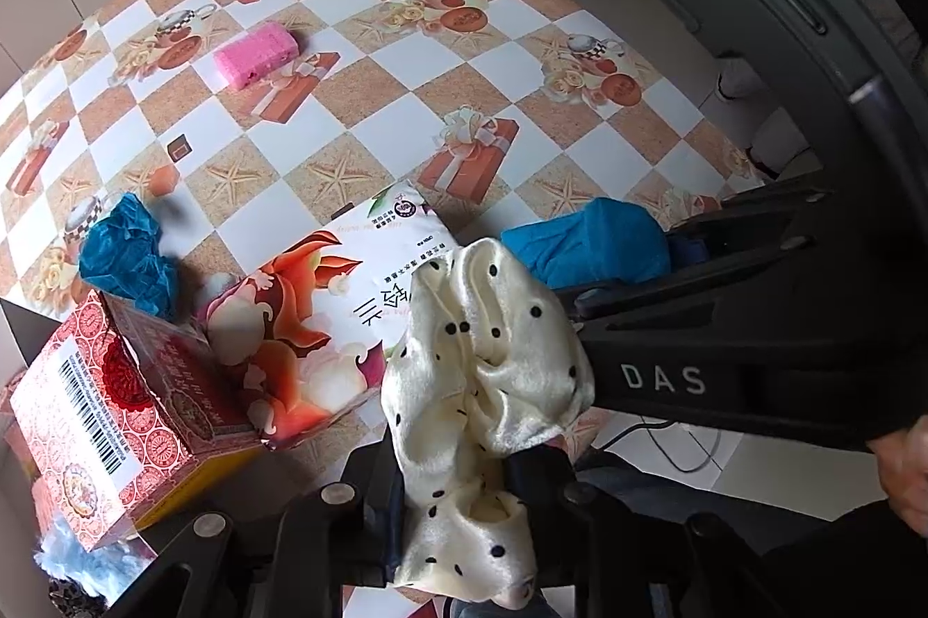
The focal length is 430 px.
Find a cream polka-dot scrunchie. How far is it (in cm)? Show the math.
Location: (481, 388)
Edges: (380, 392), (545, 443)
Apparent span = √((545 − 380)² + (443 − 392)²) = 173 px
Actual span ≈ 3.6 cm
Distance = focal length × actual span / apparent span = 430 × 3.6 / 173 = 8.9 cm
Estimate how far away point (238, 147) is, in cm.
29.9
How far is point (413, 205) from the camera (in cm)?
24.2
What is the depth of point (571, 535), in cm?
7.1
